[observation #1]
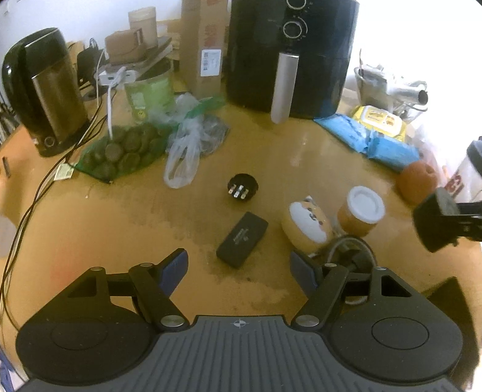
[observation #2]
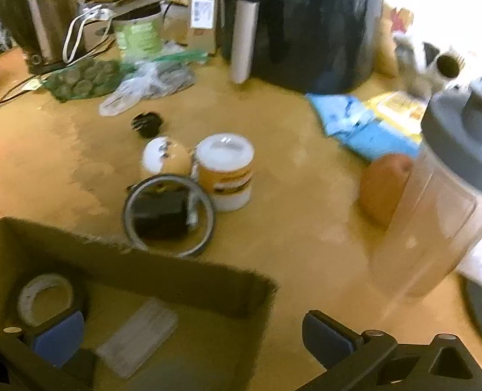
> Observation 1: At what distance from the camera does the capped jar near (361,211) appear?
It's about 9.4 in away.
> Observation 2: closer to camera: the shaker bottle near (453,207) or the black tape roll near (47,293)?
the shaker bottle
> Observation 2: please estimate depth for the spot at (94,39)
Close to 29.3 in.
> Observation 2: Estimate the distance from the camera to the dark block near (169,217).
The depth is 11.5 in.
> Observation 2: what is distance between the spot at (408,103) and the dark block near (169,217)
Around 15.3 in, point to point.
